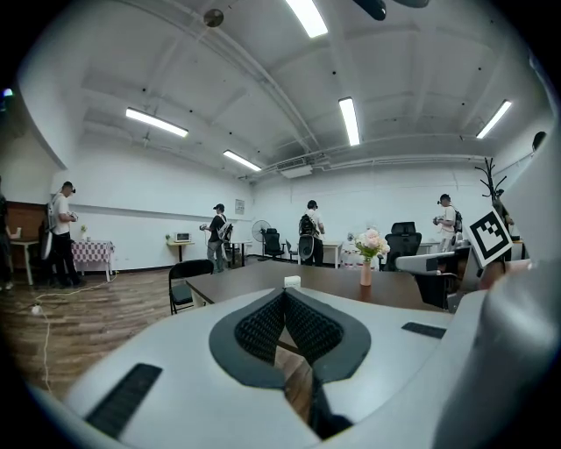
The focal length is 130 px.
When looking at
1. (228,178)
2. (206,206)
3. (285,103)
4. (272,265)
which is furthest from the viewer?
(228,178)

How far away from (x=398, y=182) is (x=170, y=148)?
5.737 m

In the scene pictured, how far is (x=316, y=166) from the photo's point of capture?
3.379 meters

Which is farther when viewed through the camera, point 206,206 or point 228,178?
point 228,178

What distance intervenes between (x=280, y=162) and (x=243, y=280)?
331.5 cm

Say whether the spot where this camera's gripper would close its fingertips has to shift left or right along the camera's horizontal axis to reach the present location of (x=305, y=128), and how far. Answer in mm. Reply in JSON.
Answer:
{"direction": "right", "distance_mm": 554}

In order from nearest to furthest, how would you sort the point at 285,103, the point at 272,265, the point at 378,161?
the point at 272,265
the point at 285,103
the point at 378,161

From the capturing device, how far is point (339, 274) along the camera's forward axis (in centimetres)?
79.5

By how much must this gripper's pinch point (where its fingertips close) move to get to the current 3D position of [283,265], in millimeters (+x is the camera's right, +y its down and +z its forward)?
(9, 315, 1003)

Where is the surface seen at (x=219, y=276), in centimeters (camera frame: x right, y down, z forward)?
(-40.4, 35.3, 78.4)

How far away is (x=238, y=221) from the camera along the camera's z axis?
15.064 ft

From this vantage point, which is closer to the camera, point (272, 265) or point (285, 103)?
point (272, 265)

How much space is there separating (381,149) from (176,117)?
4.886 m

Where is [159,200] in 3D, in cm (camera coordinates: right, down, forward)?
(-293.2, -53.4, 248.7)

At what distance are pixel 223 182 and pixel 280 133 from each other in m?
2.355

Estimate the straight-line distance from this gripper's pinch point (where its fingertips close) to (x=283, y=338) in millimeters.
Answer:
320

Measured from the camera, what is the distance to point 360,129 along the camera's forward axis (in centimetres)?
254.1

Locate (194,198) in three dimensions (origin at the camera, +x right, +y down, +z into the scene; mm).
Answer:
(-2422, -667, 3260)

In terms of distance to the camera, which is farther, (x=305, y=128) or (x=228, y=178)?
(x=228, y=178)

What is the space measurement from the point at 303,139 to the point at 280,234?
113.73 inches

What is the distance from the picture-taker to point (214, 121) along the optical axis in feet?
7.163

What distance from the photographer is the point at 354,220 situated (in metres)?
3.230

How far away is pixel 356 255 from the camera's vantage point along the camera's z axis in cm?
287.3

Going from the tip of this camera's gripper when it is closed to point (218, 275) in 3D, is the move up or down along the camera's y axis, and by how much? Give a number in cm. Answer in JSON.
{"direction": "down", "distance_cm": 29.8}

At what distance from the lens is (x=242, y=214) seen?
15.440ft

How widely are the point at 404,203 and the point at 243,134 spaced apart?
432.7 cm

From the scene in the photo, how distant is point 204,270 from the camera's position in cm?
114.4
